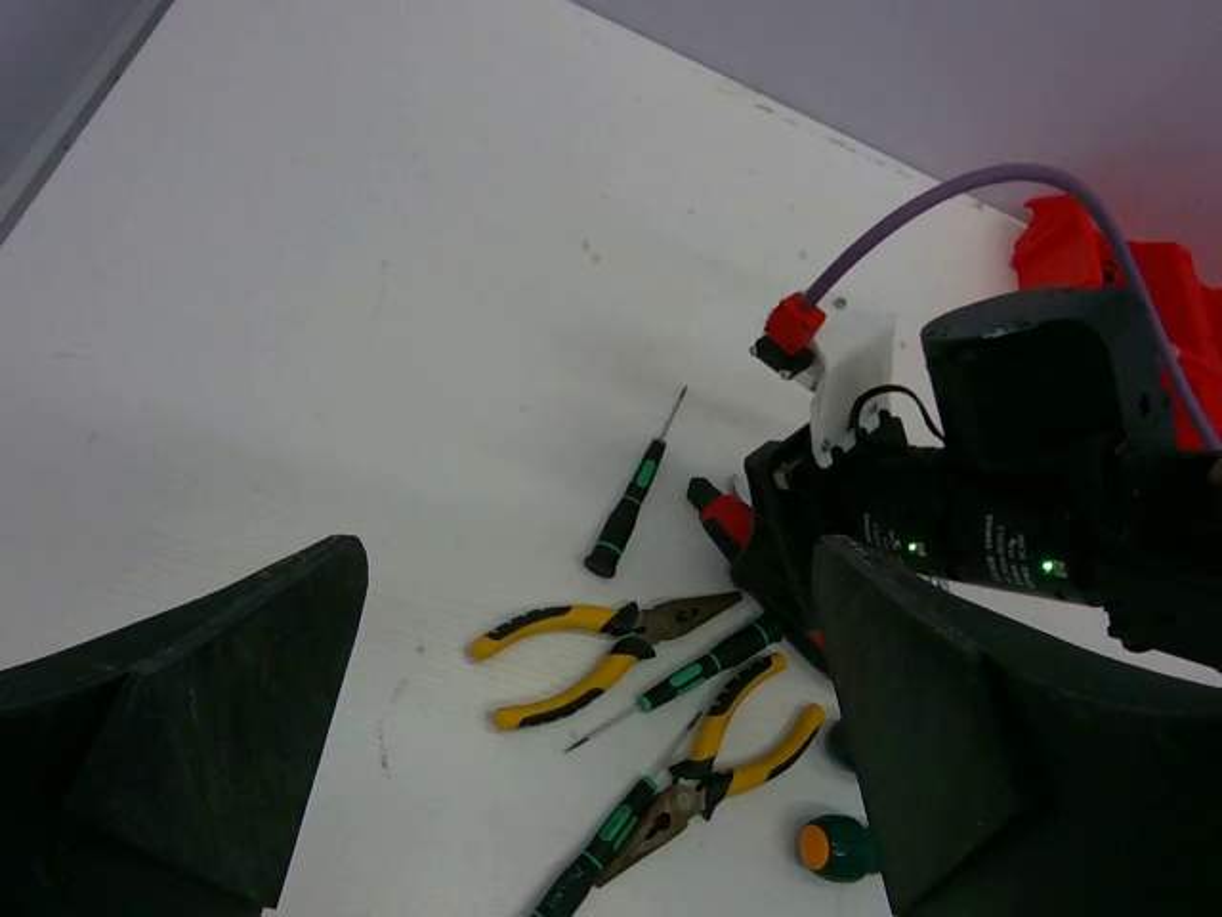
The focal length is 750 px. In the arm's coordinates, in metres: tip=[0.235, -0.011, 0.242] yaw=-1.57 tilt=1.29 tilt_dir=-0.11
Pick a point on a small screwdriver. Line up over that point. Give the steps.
Small screwdriver: at (760, 631)
Going straight down, the gripper lands at: (429, 687)
Error right in the image ~ 0.186 m
Error up in the image ~ 0.036 m
Image right, in the arm's axes = (cos(yaw), sin(yaw)) = (cos(-1.57), sin(-1.57)) = (0.001, -1.000)
Image up, in the arm's axes = (-sin(yaw), cos(yaw)) = (1.000, 0.001)
Move = error right * image right + error up * image up = 0.186 * (0.001, -1.000) + 0.036 * (1.000, 0.001) = (0.036, -0.186) m
New position = tip + move = (0.235, -0.011) + (0.036, -0.186) = (0.271, -0.197) m
Distance to move = sqrt(0.036**2 + (-0.186)**2) = 0.189 m
Lined up already (within 0.02 m)? 0.189 >= 0.02, so no
